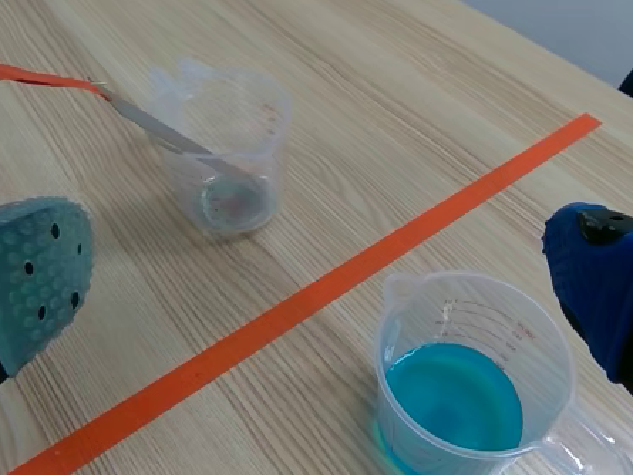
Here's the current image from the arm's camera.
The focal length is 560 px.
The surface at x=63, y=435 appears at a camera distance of 0.32 metres.
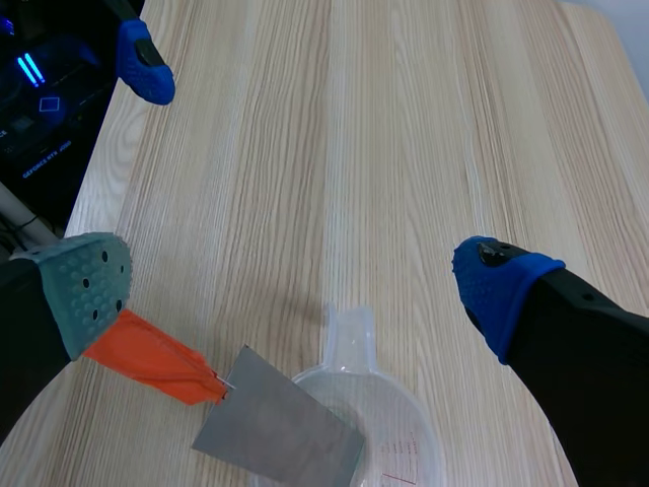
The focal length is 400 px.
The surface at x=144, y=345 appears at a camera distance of 0.14 metres.
